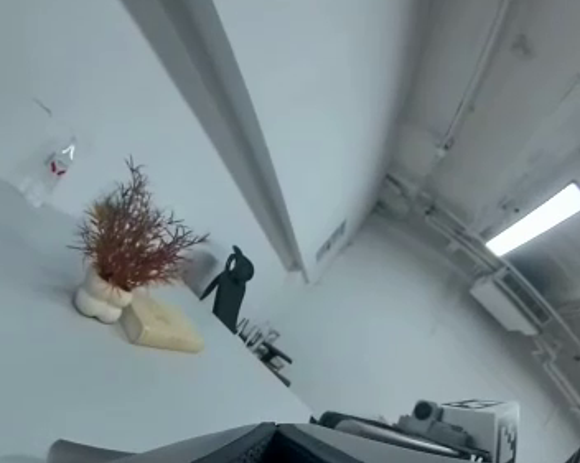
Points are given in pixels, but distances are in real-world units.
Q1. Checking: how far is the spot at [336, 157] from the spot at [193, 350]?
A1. 158.5 cm

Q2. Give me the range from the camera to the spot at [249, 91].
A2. 88.6 cm

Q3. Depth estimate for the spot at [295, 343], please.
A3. 313.8 cm

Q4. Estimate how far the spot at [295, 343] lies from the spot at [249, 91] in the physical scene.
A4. 303.0 cm

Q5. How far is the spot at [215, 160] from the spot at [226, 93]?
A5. 30.2 cm

